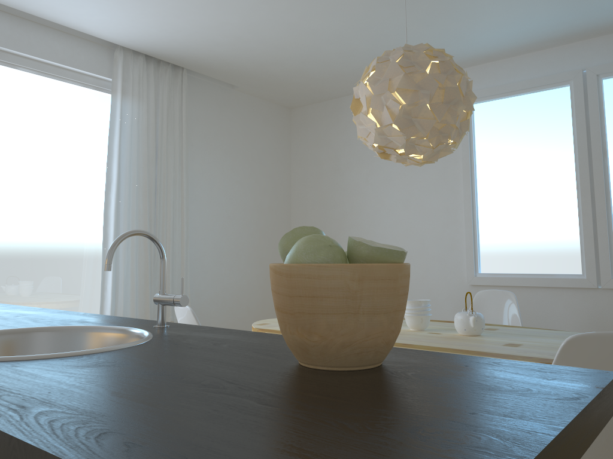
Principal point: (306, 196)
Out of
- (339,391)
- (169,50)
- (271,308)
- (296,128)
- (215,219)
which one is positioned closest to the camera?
(339,391)

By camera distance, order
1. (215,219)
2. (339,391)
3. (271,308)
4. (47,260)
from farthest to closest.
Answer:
1. (271,308)
2. (215,219)
3. (47,260)
4. (339,391)

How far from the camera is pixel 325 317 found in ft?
2.23

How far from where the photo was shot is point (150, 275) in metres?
3.99

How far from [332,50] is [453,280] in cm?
210

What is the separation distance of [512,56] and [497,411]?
13.7 ft

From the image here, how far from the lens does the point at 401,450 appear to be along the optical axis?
41 cm

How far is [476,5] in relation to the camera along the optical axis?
133 inches

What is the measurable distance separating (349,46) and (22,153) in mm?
2424

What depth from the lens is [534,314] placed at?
3.94 metres

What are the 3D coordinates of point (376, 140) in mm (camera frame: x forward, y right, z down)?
(2650, 349, -280)

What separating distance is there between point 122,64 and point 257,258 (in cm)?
213

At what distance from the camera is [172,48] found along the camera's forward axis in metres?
4.02

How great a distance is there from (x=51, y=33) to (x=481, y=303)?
11.3 feet

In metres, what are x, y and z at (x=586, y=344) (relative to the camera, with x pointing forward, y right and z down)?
(1.44, 0.76, 0.41)

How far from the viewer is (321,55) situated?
13.7 ft

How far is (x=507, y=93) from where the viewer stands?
4191 mm

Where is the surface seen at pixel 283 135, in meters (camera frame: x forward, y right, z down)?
(5.52, -0.24, -0.63)

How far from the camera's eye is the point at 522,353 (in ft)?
6.89

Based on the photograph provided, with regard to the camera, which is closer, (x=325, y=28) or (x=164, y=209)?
(x=325, y=28)

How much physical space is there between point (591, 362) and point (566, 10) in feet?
9.02

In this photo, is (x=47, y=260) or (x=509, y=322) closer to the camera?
(x=509, y=322)

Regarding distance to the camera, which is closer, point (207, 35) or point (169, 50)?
point (207, 35)
